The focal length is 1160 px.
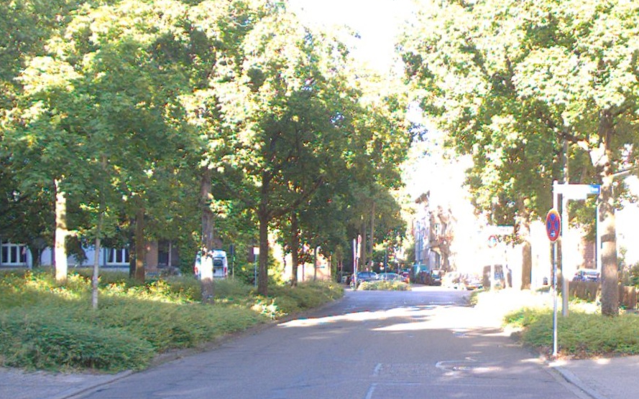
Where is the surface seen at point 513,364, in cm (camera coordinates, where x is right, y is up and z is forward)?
(338, -276, 1998)

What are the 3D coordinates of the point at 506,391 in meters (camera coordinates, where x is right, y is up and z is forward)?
(2.49, -2.45, 15.29)

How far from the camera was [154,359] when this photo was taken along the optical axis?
2067cm

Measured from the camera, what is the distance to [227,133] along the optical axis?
3507cm

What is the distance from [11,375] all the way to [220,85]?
18.3 metres

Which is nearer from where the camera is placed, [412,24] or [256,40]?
[412,24]

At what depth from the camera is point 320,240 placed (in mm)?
57284

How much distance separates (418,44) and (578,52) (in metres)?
2.95

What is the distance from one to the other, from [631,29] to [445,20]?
10.9ft

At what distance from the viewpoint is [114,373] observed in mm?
18791

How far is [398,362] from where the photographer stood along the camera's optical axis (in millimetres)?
20407

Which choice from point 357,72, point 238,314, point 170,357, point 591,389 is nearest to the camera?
point 591,389

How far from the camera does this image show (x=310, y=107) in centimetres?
4039

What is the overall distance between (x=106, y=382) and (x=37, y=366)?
145cm

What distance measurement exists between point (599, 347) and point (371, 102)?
2205 centimetres

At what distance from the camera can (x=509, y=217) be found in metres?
56.8

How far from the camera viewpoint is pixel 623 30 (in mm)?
19205

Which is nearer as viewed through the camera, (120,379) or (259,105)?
(120,379)

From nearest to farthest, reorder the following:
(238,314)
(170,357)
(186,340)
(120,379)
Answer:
(120,379) < (170,357) < (186,340) < (238,314)

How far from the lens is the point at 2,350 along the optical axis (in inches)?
733

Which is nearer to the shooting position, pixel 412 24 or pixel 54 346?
pixel 54 346

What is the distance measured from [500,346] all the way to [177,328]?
690 centimetres

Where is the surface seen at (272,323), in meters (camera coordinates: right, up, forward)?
(-1.43, -3.66, 36.18)
